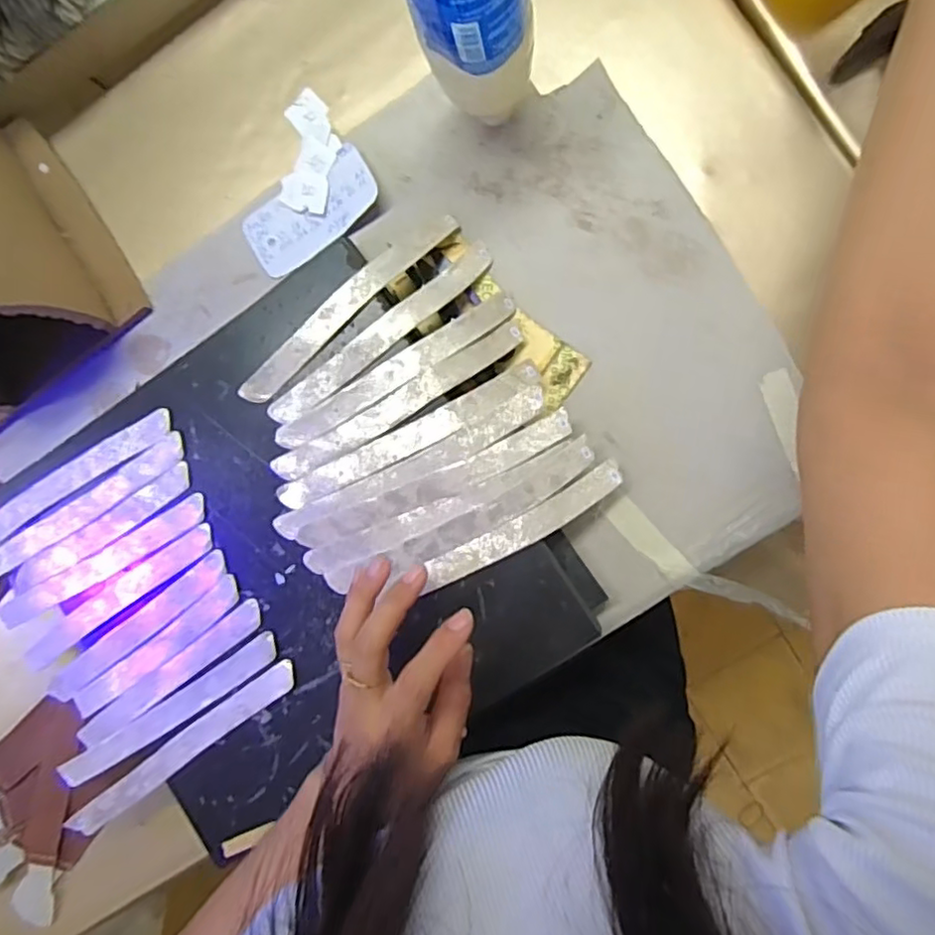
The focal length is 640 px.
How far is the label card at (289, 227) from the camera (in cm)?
45.7
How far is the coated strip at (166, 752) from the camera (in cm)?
42.9
